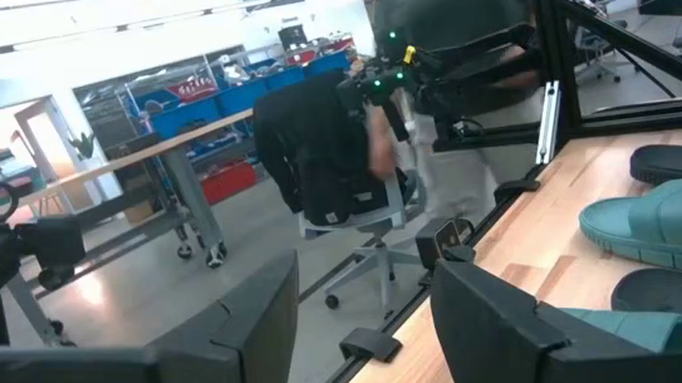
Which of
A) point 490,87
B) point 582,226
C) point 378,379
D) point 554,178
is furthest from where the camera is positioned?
point 490,87

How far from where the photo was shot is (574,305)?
14.17 inches

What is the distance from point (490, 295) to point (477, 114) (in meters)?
0.875

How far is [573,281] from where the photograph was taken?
38.8 centimetres

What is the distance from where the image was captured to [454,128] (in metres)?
0.918

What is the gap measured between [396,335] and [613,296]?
0.624 feet

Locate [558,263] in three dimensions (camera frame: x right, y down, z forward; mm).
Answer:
(222, 73, 423)

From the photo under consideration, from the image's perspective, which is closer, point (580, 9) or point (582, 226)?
point (582, 226)

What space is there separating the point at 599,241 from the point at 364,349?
255 mm

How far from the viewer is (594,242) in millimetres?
413

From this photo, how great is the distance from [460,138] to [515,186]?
315 mm

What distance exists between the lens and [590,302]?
0.357 meters

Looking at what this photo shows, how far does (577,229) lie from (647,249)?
9.8 cm

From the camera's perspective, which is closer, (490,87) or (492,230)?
(492,230)

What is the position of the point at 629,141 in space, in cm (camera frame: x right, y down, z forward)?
(45.2, -7.9, 65.0)

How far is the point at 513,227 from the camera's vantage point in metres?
0.516

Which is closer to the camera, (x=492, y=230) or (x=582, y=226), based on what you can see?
(x=582, y=226)

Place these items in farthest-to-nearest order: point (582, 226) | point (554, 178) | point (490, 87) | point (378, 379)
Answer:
point (490, 87) > point (554, 178) > point (582, 226) > point (378, 379)

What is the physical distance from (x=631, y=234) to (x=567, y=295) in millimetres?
83

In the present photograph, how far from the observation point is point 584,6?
0.654 m

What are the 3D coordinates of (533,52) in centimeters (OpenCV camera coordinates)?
(34.9, -25.4, 75.2)

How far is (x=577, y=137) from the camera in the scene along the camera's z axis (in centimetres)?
74.1

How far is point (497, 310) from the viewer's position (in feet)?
0.231
